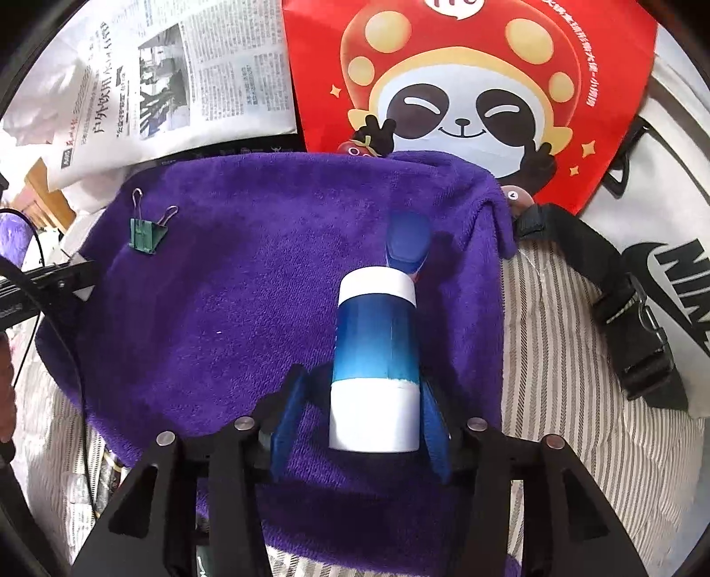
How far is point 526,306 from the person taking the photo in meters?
0.15

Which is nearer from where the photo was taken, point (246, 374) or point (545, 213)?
point (246, 374)

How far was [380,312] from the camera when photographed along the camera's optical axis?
0.348ft

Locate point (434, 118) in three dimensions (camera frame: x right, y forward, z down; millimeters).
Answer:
(45, 135, -111)

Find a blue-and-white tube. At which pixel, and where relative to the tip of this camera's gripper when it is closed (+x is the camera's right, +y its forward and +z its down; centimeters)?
(376, 360), offset (0.5, -3.2, -1.5)

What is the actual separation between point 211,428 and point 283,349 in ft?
0.20

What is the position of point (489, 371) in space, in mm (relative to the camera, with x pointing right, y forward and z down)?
(51, 97, 28)

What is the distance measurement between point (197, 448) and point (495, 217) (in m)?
0.18

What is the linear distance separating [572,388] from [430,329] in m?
0.10

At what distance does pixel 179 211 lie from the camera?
0.20 metres

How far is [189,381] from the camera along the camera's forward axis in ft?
0.42

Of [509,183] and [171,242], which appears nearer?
[509,183]

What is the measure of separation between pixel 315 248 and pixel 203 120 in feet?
0.50

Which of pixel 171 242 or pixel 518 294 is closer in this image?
pixel 518 294

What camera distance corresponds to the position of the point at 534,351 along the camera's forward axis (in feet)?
0.44

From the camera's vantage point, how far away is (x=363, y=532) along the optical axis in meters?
0.09

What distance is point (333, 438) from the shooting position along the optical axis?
93 mm

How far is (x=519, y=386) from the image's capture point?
125mm
